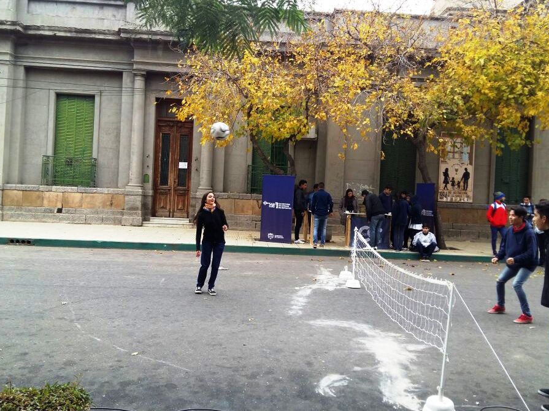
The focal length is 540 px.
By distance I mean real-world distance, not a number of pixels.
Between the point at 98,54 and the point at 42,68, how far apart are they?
2.12 m

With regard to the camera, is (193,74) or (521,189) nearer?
(193,74)

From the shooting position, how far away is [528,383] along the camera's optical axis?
17.1 feet

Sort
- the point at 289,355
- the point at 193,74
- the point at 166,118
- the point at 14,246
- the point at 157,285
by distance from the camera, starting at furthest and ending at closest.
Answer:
1. the point at 166,118
2. the point at 193,74
3. the point at 14,246
4. the point at 157,285
5. the point at 289,355

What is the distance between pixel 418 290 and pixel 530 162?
1324cm

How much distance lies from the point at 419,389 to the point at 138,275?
22.1 feet

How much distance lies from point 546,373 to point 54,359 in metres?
5.03

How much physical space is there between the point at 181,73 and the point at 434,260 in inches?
428

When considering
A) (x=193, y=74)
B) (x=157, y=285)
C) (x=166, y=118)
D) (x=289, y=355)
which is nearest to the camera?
(x=289, y=355)

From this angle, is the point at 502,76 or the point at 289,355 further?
the point at 502,76

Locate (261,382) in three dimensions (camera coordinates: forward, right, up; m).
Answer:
(4.93, -0.12, -1.63)

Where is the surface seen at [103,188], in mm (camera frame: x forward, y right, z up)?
(19702, -6261, 606)

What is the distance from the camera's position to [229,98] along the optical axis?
51.5 feet

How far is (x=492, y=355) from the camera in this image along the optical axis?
6027mm

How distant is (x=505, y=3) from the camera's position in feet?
58.9

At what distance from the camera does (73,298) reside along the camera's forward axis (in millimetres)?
8099

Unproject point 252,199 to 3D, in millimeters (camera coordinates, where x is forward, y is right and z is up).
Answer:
(19717, -810, 226)

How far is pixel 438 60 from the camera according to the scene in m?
16.1

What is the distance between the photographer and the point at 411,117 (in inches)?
659

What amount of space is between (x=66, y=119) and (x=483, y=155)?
1569 cm

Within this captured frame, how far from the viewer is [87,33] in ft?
63.2

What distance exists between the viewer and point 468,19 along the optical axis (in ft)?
49.0

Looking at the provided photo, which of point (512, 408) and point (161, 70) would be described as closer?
point (512, 408)
